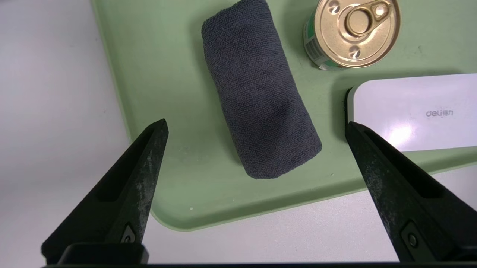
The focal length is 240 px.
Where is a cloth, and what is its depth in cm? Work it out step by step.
Pixel: (261, 97)
Edges: (220, 103), (292, 76)
Size in pixels = sqrt((292 - 220)**2 + (103 - 76)**2) = 77 px
True size ~ 5.7 cm
Distance = focal length * true size / size in pixels = 240 * 5.7 / 77 = 17.8 cm
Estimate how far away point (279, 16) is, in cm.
20.9
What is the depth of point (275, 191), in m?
0.224
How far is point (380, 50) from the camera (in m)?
0.180
